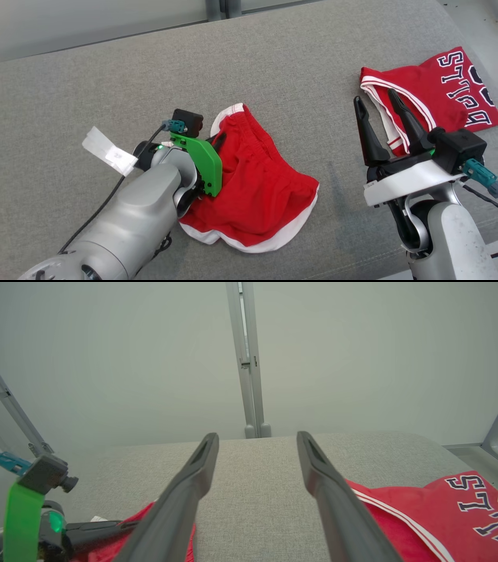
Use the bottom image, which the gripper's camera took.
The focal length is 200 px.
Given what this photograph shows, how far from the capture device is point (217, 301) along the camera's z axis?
59.6 cm

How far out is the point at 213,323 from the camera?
0.626 metres

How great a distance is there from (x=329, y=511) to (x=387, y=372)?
78.1 cm

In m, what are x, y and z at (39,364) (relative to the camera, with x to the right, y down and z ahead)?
(-0.795, -0.220, 0.710)

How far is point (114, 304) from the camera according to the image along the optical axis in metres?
0.611

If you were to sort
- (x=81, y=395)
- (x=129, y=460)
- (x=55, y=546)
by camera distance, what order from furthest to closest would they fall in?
(x=81, y=395), (x=129, y=460), (x=55, y=546)

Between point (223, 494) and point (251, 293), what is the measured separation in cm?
57.7

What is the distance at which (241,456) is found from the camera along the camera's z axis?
0.411 m

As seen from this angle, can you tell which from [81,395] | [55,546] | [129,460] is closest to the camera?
[55,546]

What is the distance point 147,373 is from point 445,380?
1.072 m

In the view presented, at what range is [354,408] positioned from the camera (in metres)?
0.740

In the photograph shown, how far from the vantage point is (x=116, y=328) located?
646 millimetres

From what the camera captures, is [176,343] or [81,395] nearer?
[176,343]

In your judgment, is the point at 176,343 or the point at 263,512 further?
the point at 176,343

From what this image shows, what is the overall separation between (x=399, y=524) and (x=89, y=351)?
953 mm

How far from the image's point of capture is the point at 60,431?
855 millimetres

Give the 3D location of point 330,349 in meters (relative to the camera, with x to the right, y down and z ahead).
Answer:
(0.273, -0.241, 0.646)

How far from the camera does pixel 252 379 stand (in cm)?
71.0

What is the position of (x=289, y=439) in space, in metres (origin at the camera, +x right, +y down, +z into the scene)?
(0.096, 0.043, 0.464)

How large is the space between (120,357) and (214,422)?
407mm

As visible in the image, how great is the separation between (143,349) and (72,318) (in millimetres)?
249

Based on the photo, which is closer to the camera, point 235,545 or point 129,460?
point 235,545

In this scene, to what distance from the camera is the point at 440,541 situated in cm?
20.0
